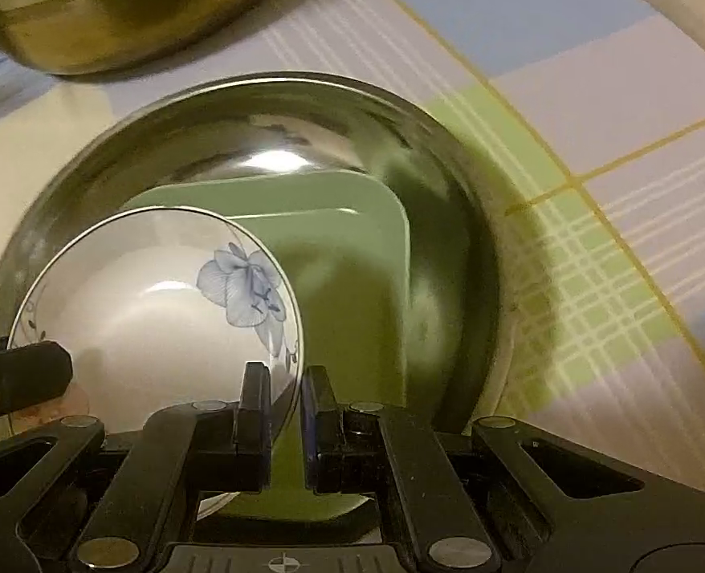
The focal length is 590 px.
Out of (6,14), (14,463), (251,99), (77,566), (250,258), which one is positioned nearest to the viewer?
(77,566)

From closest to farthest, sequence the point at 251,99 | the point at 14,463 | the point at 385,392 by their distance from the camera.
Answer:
1. the point at 14,463
2. the point at 385,392
3. the point at 251,99

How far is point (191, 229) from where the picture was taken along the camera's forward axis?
0.171 metres

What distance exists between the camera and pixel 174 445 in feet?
0.271

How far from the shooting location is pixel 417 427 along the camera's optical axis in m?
0.093

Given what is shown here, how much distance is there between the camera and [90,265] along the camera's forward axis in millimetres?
173

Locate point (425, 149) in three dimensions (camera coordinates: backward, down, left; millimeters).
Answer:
(-217, -50, -27)

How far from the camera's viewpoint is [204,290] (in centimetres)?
17.4

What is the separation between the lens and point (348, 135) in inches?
9.17

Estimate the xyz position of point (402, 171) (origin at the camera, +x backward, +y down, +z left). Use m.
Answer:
(-0.223, -0.043, -0.019)

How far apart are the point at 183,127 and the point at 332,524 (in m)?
0.179

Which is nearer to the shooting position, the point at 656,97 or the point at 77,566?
the point at 77,566

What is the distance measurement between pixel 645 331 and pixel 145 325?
177mm

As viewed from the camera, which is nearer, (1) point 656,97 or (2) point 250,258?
(2) point 250,258

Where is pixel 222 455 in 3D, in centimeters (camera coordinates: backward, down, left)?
(-9.0, 2.7, 2.0)

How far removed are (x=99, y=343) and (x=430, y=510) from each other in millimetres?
138

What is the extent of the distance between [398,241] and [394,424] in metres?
0.136

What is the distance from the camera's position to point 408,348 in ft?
0.673

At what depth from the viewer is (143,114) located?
25.8cm

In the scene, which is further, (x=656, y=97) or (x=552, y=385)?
(x=656, y=97)

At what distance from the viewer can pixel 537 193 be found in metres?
0.243

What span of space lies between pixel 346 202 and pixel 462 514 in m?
0.180

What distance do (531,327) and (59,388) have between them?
0.541 feet
